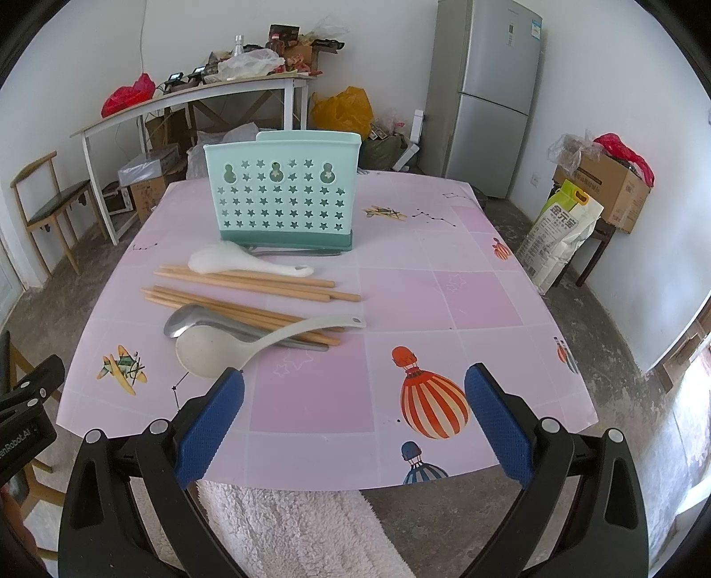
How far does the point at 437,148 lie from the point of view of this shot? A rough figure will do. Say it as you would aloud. Sixty-seven inches.
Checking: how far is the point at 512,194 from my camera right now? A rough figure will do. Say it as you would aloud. Seventy-one inches.
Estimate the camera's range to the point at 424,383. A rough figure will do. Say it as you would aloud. Nine inches.
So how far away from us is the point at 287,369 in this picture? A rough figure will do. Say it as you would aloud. Nine inches.
